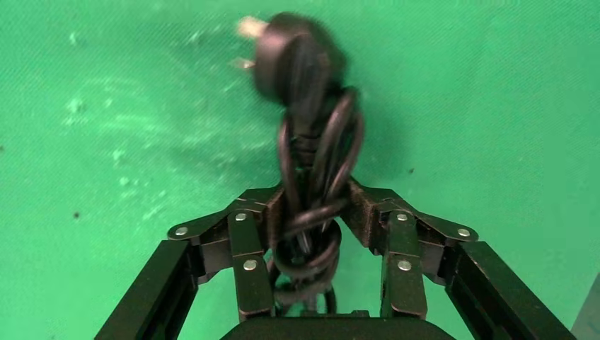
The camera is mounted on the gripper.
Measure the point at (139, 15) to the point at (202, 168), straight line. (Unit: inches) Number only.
2.9

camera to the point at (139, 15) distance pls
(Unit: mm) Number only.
134

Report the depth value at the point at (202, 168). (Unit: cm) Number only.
16.2

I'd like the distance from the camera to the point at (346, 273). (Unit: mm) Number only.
197

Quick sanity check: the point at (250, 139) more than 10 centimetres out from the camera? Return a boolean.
True

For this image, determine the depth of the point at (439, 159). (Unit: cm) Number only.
17.1

